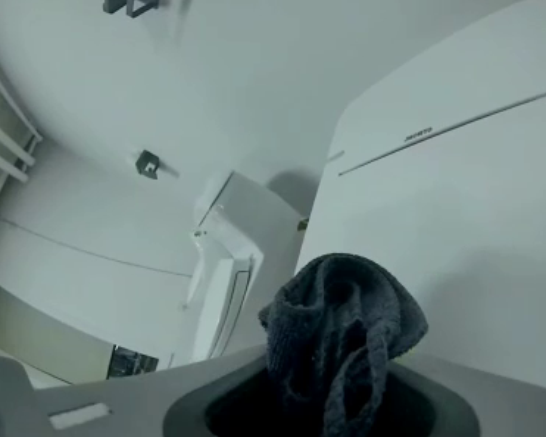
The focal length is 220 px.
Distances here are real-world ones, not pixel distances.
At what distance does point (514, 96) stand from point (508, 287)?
6.43 inches

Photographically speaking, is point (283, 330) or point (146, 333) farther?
point (146, 333)

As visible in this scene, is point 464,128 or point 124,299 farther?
point 124,299

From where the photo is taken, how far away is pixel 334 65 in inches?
17.13

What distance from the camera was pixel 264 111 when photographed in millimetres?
673

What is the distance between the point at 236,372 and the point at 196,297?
174.6 cm

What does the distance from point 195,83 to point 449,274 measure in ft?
2.688

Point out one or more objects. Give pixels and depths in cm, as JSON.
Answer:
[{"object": "bunched cloth", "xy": [339, 330], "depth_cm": 7.7}]

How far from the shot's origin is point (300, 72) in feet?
1.622

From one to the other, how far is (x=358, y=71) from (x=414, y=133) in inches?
12.59

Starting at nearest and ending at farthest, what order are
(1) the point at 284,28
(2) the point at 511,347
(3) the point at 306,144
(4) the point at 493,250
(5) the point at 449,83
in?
(2) the point at 511,347 < (4) the point at 493,250 < (5) the point at 449,83 < (1) the point at 284,28 < (3) the point at 306,144

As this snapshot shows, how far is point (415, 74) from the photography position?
241 millimetres

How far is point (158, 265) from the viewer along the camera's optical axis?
2.268 metres

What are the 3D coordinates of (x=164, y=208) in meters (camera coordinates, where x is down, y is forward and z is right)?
(-0.117, 2.363, -1.167)

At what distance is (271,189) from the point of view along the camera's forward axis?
1124mm

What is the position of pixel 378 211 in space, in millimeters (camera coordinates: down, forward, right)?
(-9, 208, 107)

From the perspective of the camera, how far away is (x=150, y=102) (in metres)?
0.852

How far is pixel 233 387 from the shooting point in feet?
0.205
